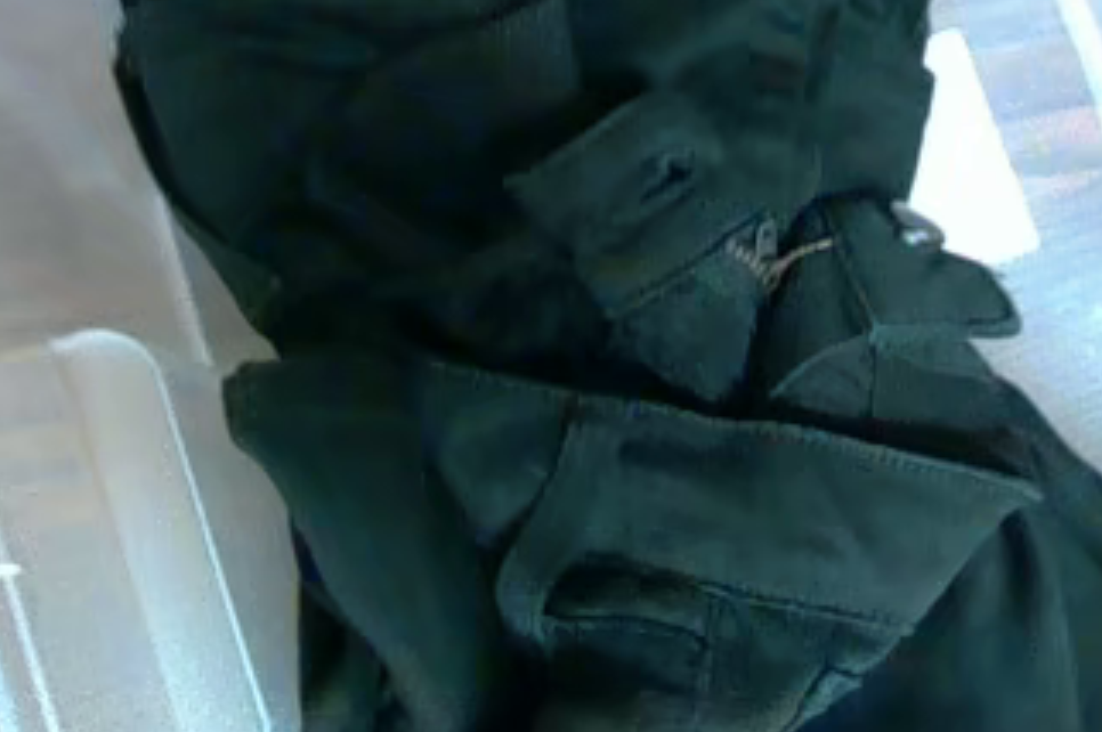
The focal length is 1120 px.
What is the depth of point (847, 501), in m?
0.241
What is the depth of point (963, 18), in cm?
33.5
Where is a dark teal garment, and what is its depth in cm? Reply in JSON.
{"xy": [744, 593], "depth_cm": 23.5}
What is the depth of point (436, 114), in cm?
23.9
